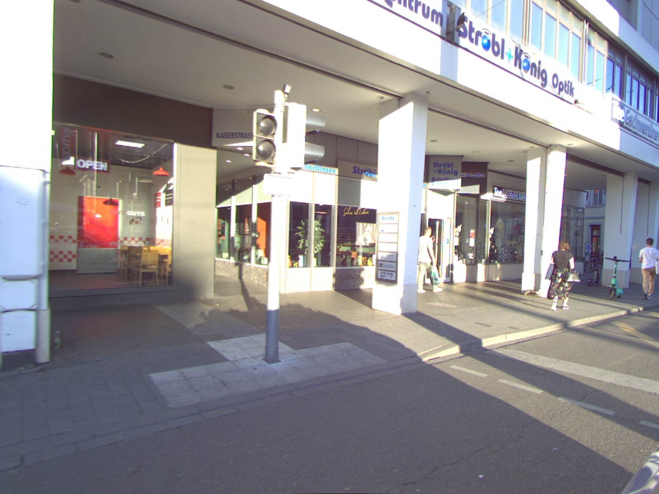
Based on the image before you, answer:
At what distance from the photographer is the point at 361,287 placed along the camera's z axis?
461 inches

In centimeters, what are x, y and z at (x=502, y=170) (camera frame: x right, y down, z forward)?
(687, -290, 1590)

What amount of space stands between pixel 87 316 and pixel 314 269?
17.6ft

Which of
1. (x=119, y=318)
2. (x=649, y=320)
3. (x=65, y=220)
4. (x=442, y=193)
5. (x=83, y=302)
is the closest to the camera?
(x=119, y=318)

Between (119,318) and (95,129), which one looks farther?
(95,129)

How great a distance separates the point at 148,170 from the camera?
1286 cm

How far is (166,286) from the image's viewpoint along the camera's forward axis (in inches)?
341

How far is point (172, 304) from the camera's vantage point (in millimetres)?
8151

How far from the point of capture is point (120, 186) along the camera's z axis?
1243 centimetres

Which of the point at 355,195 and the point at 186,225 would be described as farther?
the point at 355,195

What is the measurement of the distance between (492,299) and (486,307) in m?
1.59

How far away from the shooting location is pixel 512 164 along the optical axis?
14.6 metres

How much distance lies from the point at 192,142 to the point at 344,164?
410 cm

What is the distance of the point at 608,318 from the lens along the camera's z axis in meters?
8.78

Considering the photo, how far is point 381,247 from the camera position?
827 cm

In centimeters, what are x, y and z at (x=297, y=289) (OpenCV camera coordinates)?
(-80, 105, 1053)

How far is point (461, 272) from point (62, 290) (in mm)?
11807

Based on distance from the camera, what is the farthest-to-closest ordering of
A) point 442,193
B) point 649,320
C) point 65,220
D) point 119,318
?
point 442,193
point 65,220
point 649,320
point 119,318

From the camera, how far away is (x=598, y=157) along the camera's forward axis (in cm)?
1289

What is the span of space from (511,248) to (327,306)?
16779 millimetres

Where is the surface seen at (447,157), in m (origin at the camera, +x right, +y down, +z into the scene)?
(3.85, -2.82, 13.19)

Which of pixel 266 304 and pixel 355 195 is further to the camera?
pixel 355 195

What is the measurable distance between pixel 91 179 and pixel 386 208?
8942mm
